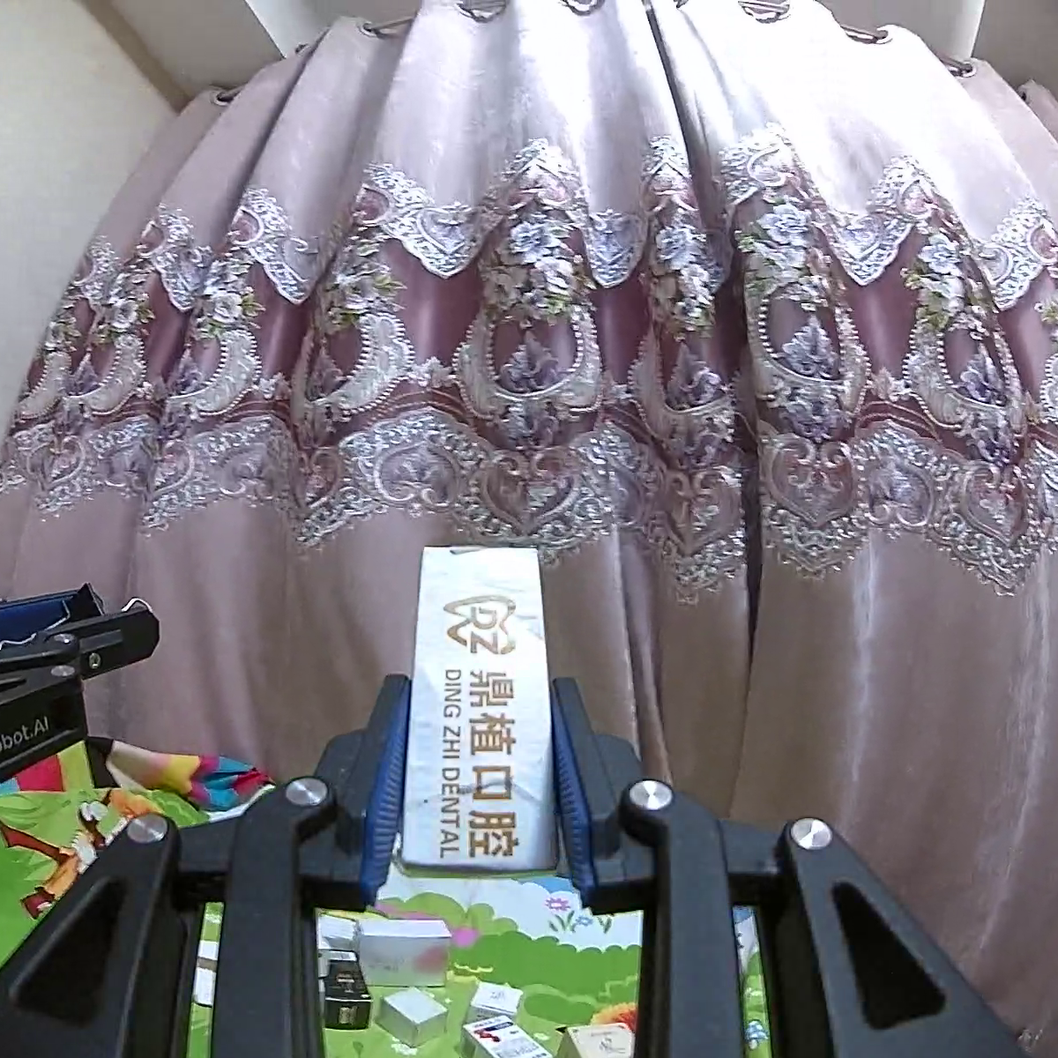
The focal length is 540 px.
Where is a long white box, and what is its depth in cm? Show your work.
Position in the image: (481, 706)
Endpoints: (409, 708), (549, 711)
Size in the image = sqrt((549 - 409)^2 + (711 - 708)^2) = 140 px
Real size ≈ 2.9 cm
Depth = focal length * real size / size in the image = 540 * 2.9 / 140 = 11.2 cm
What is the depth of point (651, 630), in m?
0.610
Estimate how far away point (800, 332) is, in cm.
49.1
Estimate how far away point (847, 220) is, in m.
0.538
